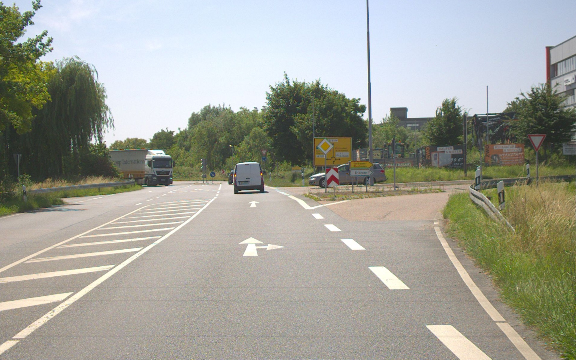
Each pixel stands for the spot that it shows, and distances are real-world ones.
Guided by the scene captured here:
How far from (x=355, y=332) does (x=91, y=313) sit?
2934mm

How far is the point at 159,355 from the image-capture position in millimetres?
8418

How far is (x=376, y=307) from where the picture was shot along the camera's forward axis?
11127 millimetres

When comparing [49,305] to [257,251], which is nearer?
[49,305]

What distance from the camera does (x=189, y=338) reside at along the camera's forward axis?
9.31 metres

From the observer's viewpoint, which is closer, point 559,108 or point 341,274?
point 341,274

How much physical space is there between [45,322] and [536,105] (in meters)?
72.2

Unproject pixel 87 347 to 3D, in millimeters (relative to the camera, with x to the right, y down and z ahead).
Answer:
(-1692, 1448, 8759)

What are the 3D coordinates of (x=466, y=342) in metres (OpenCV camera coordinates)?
(1.58, 1.44, 8.98)

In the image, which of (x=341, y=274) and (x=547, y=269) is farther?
(x=341, y=274)

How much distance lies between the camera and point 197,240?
849 inches

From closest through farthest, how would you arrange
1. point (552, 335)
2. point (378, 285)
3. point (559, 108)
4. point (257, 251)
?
point (552, 335) → point (378, 285) → point (257, 251) → point (559, 108)

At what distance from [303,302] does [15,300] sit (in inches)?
131

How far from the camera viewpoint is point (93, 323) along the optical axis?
33.3 ft

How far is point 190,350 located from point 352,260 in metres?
8.16

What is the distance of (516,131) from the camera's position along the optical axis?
261ft

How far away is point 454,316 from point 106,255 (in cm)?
905

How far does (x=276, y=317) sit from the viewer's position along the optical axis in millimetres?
10530

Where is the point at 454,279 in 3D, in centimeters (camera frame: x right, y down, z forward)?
(226, 138, 1384)

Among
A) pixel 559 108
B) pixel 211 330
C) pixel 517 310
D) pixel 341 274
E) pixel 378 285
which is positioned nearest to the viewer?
pixel 211 330

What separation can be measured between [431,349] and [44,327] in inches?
149

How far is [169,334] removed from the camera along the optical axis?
31.1ft

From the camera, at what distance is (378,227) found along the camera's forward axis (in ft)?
82.1
